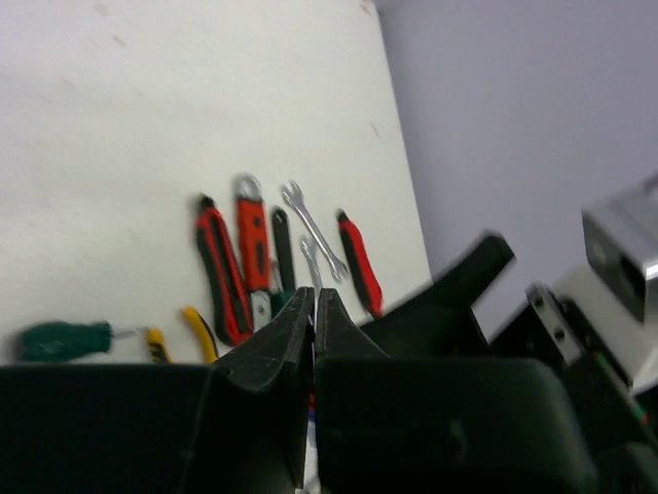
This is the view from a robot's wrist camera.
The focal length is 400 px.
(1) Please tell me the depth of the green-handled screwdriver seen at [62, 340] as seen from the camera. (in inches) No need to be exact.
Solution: 11 inches
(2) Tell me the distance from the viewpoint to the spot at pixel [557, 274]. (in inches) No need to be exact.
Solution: 27 inches
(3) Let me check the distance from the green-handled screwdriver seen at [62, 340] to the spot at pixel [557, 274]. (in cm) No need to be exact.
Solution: 71 centimeters
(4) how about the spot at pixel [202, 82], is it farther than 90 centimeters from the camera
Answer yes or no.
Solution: No
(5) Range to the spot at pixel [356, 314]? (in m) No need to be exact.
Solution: 0.58 meters
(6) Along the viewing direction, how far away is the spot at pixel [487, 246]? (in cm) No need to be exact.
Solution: 22 centimeters
